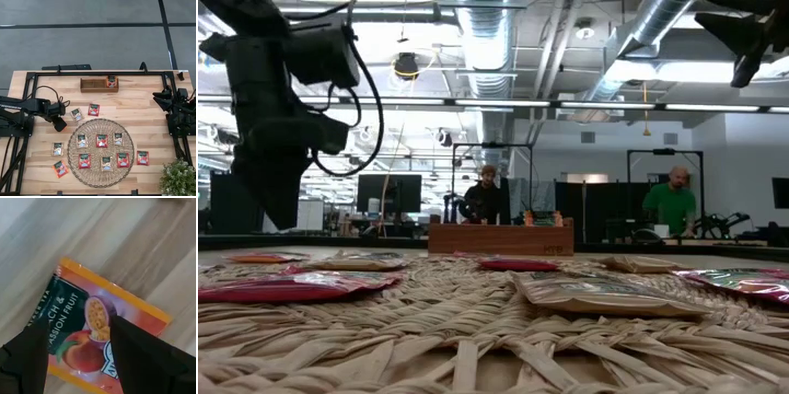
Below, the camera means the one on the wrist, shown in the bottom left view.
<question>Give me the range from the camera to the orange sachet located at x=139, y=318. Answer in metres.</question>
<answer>0.150 m</answer>
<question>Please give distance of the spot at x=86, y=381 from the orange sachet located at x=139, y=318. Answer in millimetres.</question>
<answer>51 mm</answer>
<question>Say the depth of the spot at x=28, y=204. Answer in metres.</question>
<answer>0.126 m</answer>
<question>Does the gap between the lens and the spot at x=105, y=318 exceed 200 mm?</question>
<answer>no</answer>
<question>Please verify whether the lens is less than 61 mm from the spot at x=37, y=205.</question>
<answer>no</answer>
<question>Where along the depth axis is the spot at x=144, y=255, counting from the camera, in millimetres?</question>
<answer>146 mm</answer>
